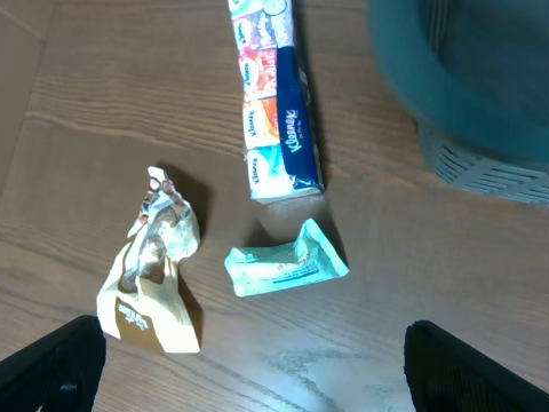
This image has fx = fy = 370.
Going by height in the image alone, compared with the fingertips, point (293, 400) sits lower.
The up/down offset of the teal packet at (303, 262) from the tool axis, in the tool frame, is 142 millimetres down.
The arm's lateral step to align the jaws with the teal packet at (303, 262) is 49 millimetres right.
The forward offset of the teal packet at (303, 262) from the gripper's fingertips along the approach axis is 238 millimetres.
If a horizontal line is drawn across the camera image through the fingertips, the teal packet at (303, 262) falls above it.
